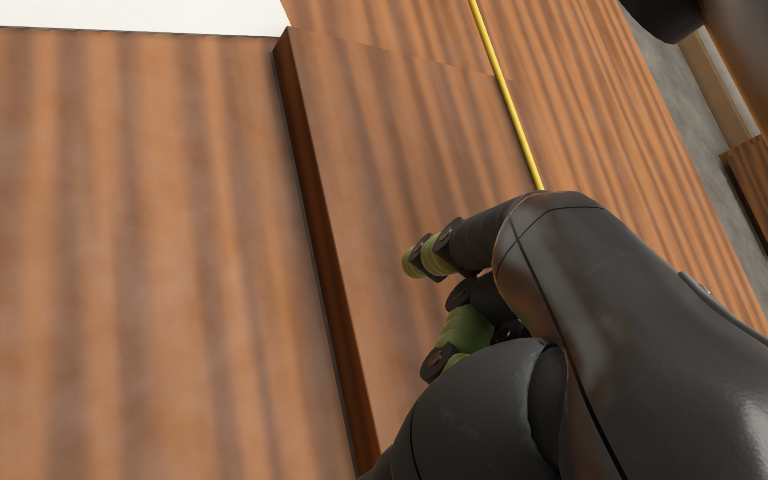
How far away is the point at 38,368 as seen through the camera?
0.34 m

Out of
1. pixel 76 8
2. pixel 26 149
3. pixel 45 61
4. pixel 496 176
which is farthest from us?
pixel 496 176

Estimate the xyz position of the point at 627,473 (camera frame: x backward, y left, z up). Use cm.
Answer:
(-7.1, -3.2, -3.1)

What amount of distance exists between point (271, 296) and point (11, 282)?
0.18 m

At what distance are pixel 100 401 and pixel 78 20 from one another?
1.034 feet

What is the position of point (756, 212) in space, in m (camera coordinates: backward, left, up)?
(-3.063, -2.127, 0.157)

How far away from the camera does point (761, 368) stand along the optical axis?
74mm

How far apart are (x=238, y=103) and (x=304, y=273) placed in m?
0.18

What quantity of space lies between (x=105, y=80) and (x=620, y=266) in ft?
1.52

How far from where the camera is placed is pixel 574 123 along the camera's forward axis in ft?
2.80

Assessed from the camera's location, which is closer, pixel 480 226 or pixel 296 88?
pixel 480 226

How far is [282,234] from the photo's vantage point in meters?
0.48

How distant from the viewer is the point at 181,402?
381mm

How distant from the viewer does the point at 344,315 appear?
1.462 feet

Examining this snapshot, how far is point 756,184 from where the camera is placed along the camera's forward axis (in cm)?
306.2

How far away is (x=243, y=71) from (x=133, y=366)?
0.30m

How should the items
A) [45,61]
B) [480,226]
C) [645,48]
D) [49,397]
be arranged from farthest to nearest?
[645,48]
[45,61]
[49,397]
[480,226]

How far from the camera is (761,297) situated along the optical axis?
9.296 ft

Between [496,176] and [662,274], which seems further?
[496,176]

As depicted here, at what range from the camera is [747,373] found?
7.3 centimetres

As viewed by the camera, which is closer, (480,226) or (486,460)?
(486,460)

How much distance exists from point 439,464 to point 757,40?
1.100 ft

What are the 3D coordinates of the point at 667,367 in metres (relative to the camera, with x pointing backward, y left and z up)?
(-0.076, -0.040, -0.018)
